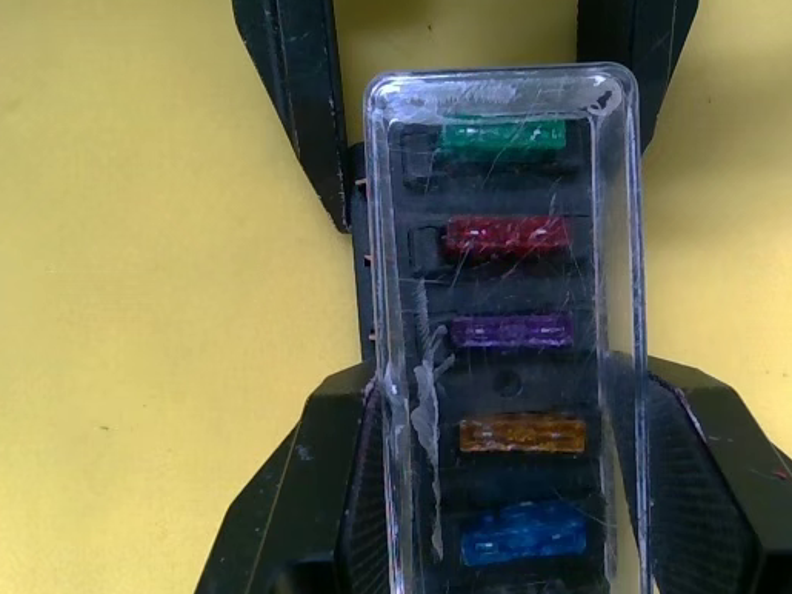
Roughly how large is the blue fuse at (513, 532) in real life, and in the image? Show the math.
True size ≈ 1.9 cm
Edges: (461, 539), (585, 524)
Size in pixels = √((585 - 461)² + (539 - 524)²) = 125 px
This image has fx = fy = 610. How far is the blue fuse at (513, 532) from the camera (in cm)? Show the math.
Depth = focal length × true size / size in pixels = 610 × 1.9 / 125 = 9.3 cm
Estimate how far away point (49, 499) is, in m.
0.118
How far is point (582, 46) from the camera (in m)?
0.116
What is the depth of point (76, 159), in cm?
11.9
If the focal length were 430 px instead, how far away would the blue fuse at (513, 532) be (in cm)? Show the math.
Depth = focal length × true size / size in pixels = 430 × 1.9 / 125 = 6.5 cm
